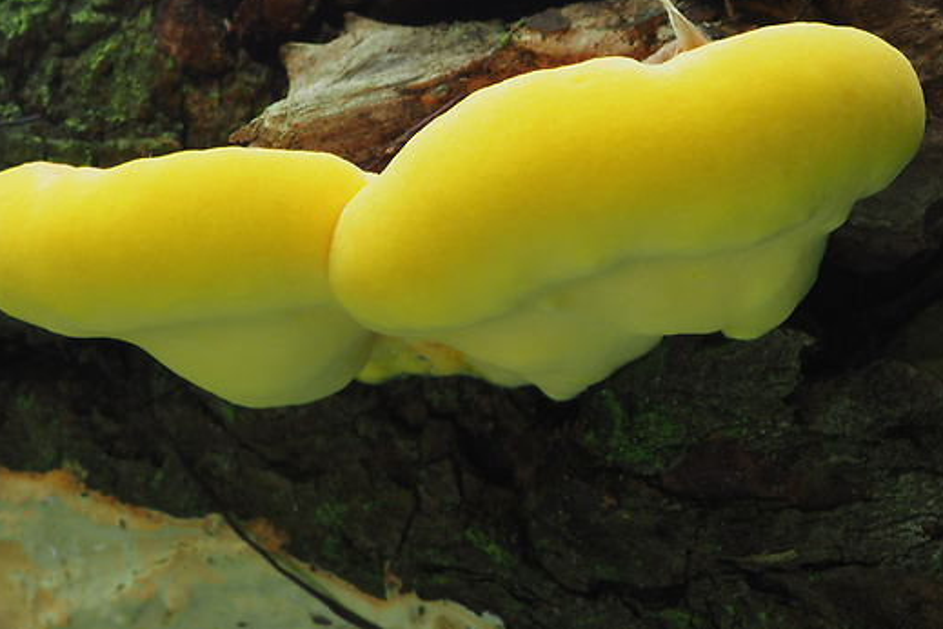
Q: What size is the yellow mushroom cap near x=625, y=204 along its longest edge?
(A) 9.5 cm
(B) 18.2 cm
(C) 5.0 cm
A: A
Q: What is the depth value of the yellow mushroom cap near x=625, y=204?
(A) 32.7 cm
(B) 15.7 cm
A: B
